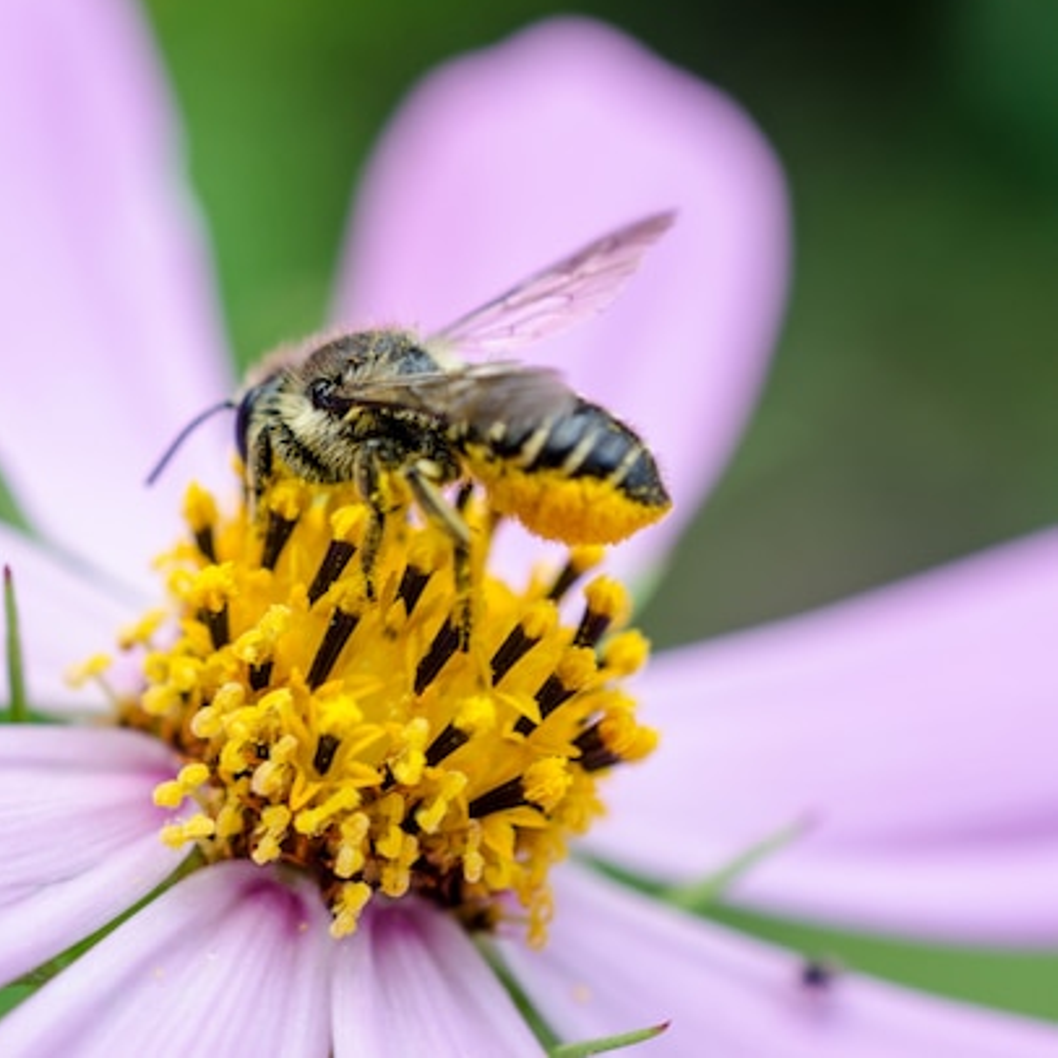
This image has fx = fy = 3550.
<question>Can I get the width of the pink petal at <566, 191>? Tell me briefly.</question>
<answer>My estimate is 0.7 in.</answer>
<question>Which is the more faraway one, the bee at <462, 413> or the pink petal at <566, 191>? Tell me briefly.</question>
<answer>The pink petal sits farther back.</answer>
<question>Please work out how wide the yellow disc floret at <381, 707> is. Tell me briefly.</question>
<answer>About 0.5 in, judging by the image.</answer>
